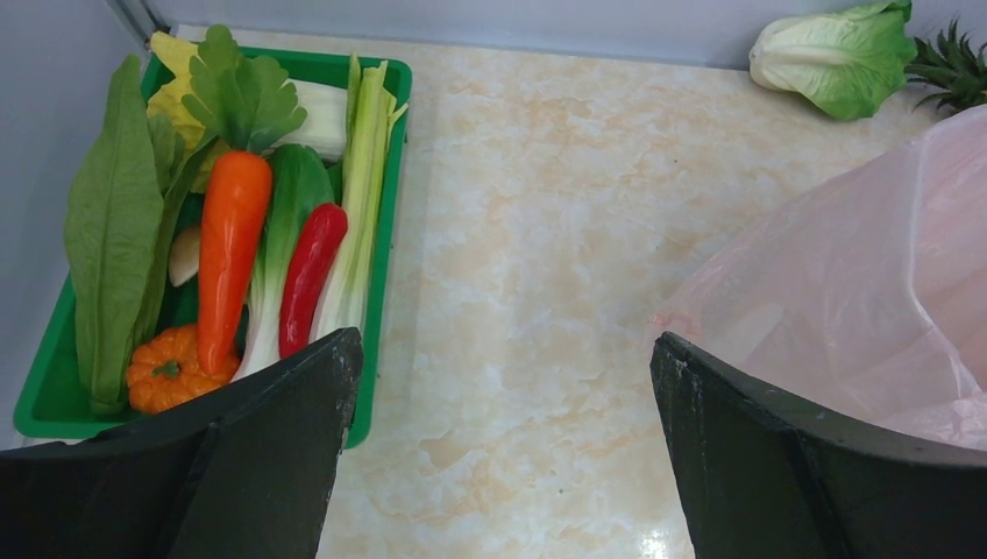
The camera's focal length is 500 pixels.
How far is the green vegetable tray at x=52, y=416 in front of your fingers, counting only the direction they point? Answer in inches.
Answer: The green vegetable tray at x=52, y=416: 3.0 inches.
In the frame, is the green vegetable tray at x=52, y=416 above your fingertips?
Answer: No.
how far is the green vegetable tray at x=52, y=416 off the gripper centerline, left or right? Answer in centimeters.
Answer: My estimate is 32.8 centimeters left.
